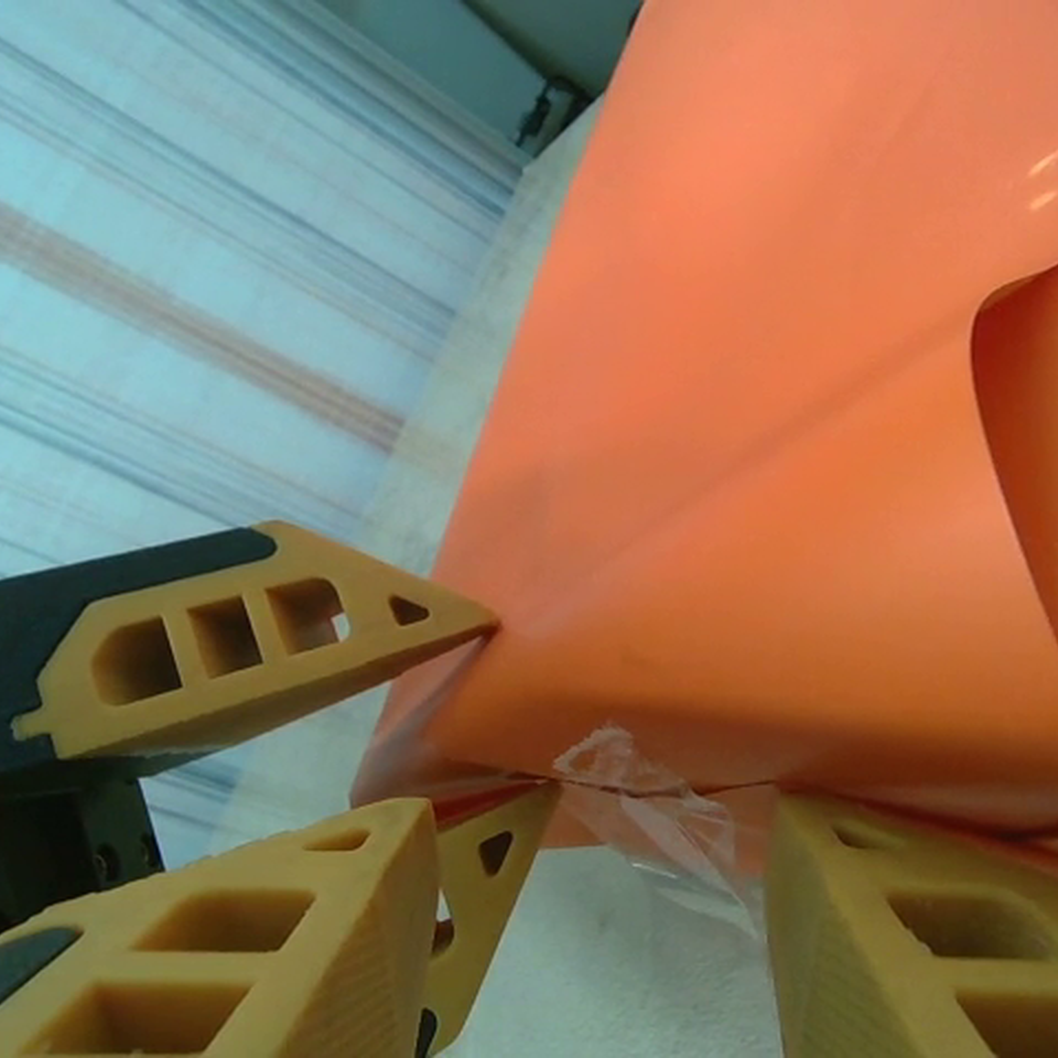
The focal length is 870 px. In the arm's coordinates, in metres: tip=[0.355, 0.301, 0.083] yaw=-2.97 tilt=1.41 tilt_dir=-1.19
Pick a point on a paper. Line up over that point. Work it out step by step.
Paper: pixel (781, 397)
Where the gripper would land: (627, 845)
Offset right in the picture ≈ 0.036 m
Offset up in the picture ≈ 0.040 m
Picture right, in the arm's axes = (cos(yaw), sin(yaw)) = (cos(-2.97), sin(-2.97)) = (-0.985, -0.171)
Picture up, in the arm's axes = (-sin(yaw), cos(yaw)) = (0.171, -0.985)
Move = offset right * picture right + offset up * picture up = 0.036 * (-0.985, -0.171) + 0.040 * (0.171, -0.985) = (-0.029, -0.046) m
Goal = tip + move = (0.355, 0.301) + (-0.029, -0.046) = (0.326, 0.255) m
Length of the move = sqrt((-0.029)^2 + (-0.046)^2) = 0.054 m
Lined up before the move (within 0.02 m)? 0.054 >= 0.02, so no
